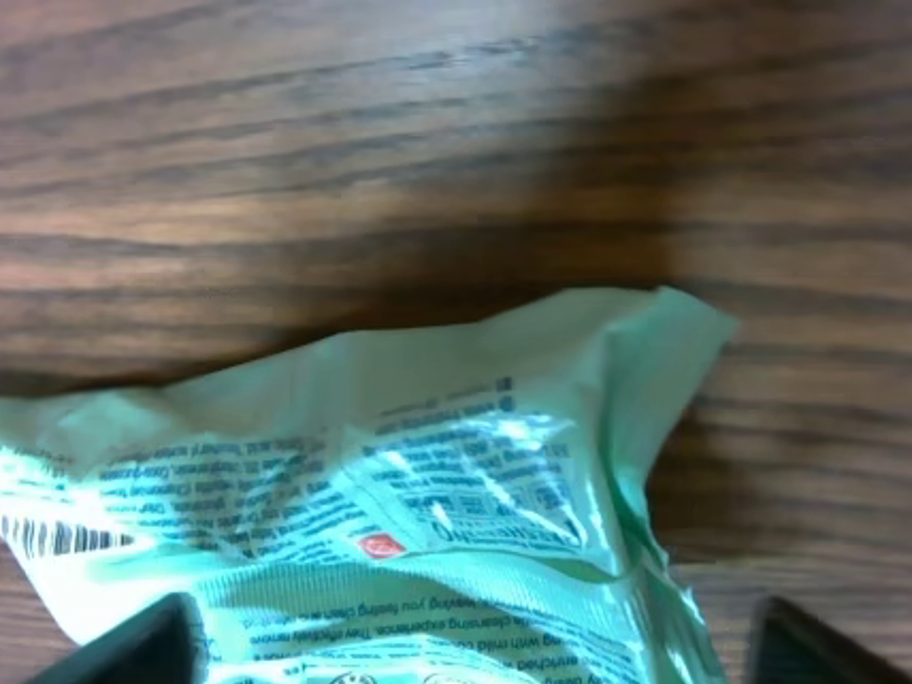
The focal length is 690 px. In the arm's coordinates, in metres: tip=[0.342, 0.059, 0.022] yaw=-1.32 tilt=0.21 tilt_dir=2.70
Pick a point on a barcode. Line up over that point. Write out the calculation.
Barcode: at (47, 531)
Where the gripper would land: (475, 601)
Offset right in the picture ≈ -0.073 m
Offset up in the picture ≈ -0.004 m
Picture right, in the arm's axes = (cos(yaw), sin(yaw)) = (cos(-1.32), sin(-1.32)) = (0.248, -0.969)
Picture up, in the arm's axes = (-sin(yaw), cos(yaw)) = (0.969, 0.248)
Move = offset right × picture right + offset up × picture up = -0.073 × (0.248, -0.969) + (-0.004) × (0.969, 0.248) = (-0.022, 0.070) m
New position = tip + move = (0.342, 0.059) + (-0.022, 0.070) = (0.320, 0.129) m
Length of the move = √((-0.022)² + 0.070²) = 0.073 m
Lined up before the move (within 0.02 m)? 0.073 ≥ 0.02, so no
